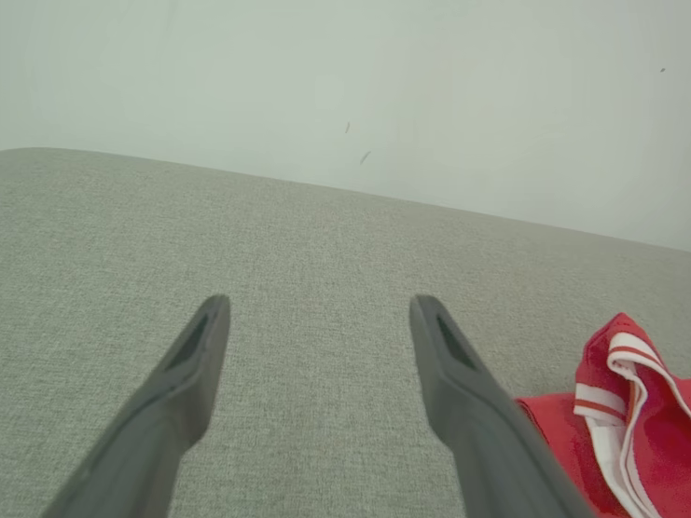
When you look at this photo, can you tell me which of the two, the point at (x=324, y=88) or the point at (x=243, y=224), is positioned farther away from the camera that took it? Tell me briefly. It's the point at (x=324, y=88).
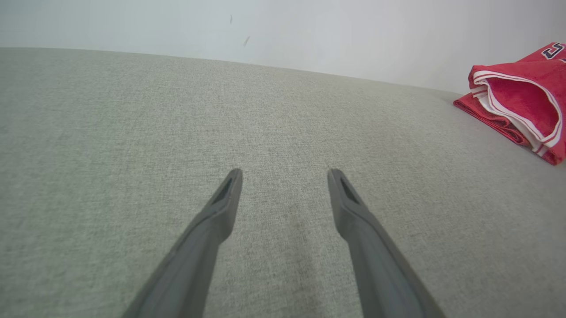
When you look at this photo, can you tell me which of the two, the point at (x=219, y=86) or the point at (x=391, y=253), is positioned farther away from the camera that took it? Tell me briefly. It's the point at (x=219, y=86).
